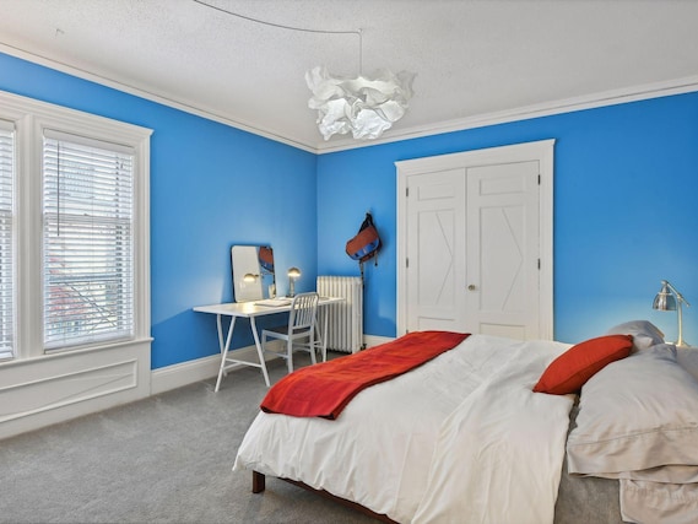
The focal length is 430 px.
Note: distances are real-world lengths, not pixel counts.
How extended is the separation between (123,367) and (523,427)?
3152mm

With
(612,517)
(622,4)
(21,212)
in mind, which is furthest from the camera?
(21,212)

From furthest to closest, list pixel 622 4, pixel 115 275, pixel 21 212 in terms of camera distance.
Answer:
pixel 115 275 → pixel 21 212 → pixel 622 4

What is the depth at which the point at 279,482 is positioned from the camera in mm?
2274

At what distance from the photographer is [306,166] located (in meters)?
5.50

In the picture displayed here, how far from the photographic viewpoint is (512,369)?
225cm

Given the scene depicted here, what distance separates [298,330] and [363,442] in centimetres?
290

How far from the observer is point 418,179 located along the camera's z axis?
15.9 feet

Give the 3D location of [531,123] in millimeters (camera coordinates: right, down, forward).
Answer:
(1803, -1367, 4212)

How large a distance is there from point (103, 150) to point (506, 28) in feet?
10.1

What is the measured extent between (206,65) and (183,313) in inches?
84.8

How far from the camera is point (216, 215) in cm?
433

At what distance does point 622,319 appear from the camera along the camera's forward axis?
3.81 metres

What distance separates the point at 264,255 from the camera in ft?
15.8

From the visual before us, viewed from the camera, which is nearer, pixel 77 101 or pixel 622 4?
pixel 622 4

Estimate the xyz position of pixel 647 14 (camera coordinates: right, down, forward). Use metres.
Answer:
(1.80, -1.49, 2.57)

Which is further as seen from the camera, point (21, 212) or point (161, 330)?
point (161, 330)

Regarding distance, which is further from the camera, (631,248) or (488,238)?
(488,238)

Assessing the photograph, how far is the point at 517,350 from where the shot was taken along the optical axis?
108 inches

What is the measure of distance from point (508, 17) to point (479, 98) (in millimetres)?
1389

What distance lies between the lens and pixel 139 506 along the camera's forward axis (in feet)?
6.80

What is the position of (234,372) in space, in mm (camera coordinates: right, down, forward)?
(-1164, 1126, 4391)

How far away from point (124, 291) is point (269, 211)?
6.11 ft
